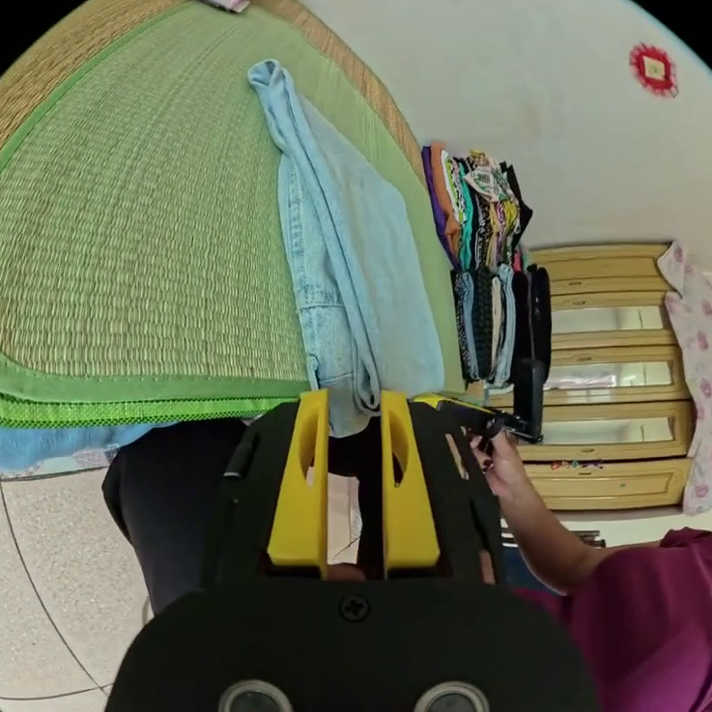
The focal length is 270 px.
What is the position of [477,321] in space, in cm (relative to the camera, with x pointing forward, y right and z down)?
(110.6, 51.8, -16.2)

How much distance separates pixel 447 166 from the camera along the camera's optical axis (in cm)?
107.6

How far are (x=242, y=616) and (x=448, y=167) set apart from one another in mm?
1471

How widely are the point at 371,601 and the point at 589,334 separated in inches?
98.62

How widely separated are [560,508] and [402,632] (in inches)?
104.86

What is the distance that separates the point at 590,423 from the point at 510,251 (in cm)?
159.4

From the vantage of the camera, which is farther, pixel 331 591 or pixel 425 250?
pixel 425 250

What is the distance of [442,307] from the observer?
95.5cm

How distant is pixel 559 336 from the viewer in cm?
184.6

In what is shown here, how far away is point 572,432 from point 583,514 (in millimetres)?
735

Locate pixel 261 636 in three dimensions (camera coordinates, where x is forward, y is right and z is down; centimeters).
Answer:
(3.2, -1.9, 5.4)

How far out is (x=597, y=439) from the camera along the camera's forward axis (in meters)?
1.584

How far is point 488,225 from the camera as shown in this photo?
1.002 m

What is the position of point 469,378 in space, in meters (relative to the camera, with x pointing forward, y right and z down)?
(1.142, 0.499, 0.086)

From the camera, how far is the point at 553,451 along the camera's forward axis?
5.743 feet

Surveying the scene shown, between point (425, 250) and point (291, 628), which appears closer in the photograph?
point (291, 628)

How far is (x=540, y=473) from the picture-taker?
5.811ft

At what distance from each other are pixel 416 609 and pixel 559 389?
7.956ft

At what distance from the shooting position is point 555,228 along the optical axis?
1.658 metres

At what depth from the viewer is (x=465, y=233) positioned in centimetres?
105.4

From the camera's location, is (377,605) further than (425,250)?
No
